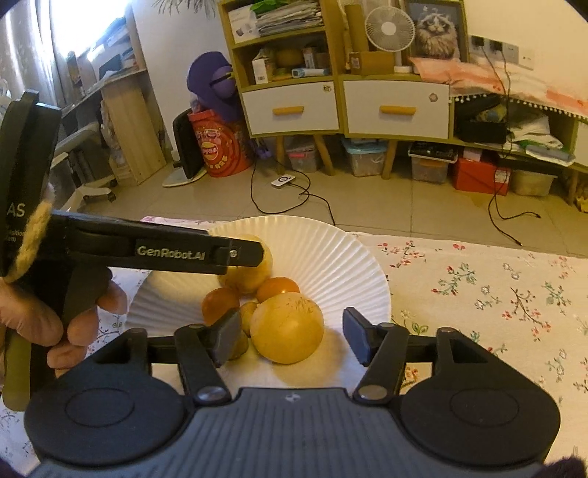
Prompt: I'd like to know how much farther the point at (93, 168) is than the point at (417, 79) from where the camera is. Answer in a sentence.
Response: Relative to the point at (417, 79), the point at (93, 168) is further back by 84.4 centimeters.

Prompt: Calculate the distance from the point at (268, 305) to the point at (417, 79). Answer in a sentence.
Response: As the crow flies, the point at (268, 305) to the point at (417, 79) is 86.8 centimeters.

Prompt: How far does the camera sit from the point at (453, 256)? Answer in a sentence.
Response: The range from the camera to the point at (453, 256) is 23.7 centimeters.

